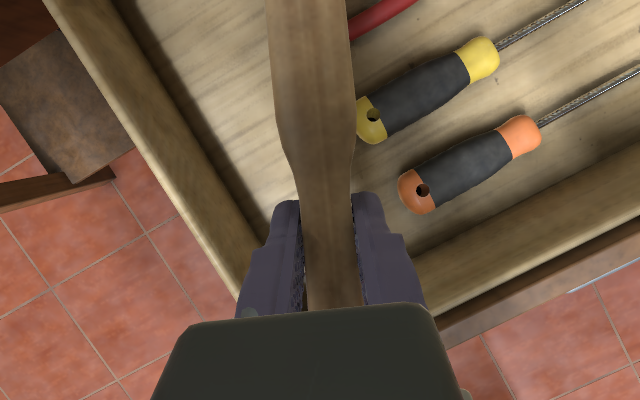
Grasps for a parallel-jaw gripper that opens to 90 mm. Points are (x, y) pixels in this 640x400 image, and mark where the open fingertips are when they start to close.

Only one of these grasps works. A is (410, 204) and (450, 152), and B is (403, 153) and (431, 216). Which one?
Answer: B

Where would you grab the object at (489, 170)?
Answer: [[445, 129], [478, 193]]

